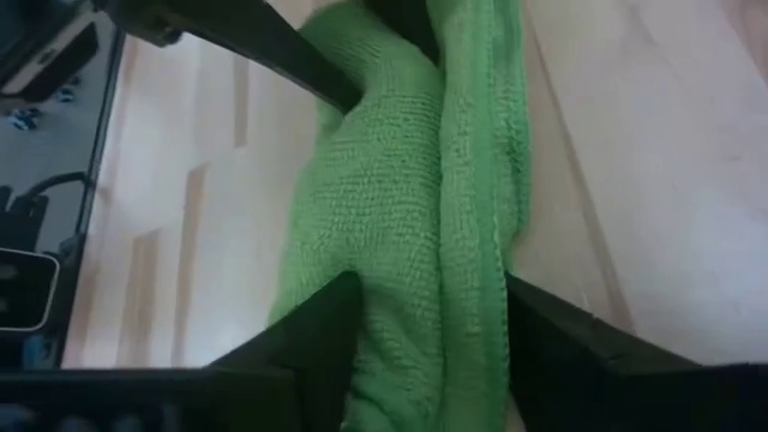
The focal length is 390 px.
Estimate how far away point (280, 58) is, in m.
0.11
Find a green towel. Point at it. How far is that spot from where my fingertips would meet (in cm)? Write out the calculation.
Where the fingertips would meet: at (423, 284), depth ≈ 10.9 cm
Green towel: at (412, 197), depth ≈ 10.5 cm
Forward = object depth - fingertip depth = 10.5 - 10.9 = -0.4 cm
Right of the fingertips ≈ -0.3 cm
Down from the fingertips ≈ -2.4 cm
Distance = √(forward² + right² + down²) = √((-0.4)² + (-0.3)² + (-2.4)²) = 2.5 cm
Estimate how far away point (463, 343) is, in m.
0.09
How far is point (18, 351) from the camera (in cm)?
20.2
